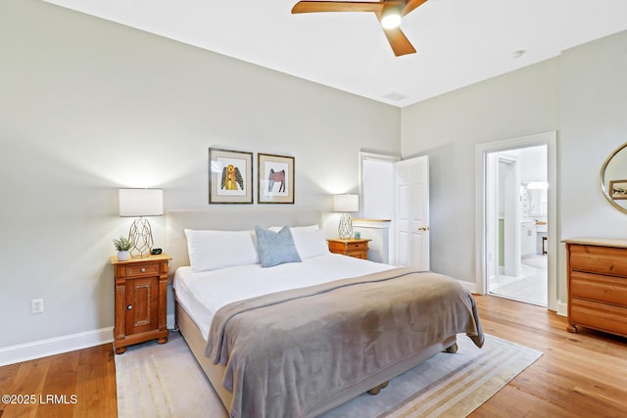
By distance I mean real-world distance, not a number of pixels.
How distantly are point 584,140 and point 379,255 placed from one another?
2.72 m

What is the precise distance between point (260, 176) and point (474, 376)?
297 cm

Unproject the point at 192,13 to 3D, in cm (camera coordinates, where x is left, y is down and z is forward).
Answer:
(112, -181, 279)

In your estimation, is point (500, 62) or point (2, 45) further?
point (500, 62)

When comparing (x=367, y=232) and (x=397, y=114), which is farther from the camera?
(x=397, y=114)

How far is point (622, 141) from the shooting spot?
10.1 ft

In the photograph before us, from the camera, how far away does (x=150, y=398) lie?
6.60ft

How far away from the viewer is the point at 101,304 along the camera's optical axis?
9.52 ft

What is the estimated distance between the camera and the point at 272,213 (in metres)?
3.85

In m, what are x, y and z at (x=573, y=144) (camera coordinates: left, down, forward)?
(-2.92, -0.73, 3.39)

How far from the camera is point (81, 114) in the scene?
280 centimetres

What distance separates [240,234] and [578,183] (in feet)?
12.4

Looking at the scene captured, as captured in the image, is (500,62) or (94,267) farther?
(500,62)

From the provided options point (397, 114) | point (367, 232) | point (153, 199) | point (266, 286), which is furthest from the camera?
point (397, 114)

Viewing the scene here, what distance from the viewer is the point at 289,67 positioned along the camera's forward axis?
12.7ft

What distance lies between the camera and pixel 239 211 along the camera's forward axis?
11.9ft

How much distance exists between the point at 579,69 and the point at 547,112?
1.68 ft

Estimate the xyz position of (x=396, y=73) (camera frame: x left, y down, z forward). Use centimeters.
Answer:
(-111, -182, 406)

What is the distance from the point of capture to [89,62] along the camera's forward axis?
2828 millimetres

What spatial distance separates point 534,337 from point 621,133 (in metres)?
2.26

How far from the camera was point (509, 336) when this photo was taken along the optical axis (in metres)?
2.98

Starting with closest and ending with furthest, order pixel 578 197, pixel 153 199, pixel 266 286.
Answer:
pixel 266 286 < pixel 153 199 < pixel 578 197

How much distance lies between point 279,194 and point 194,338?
6.81 ft
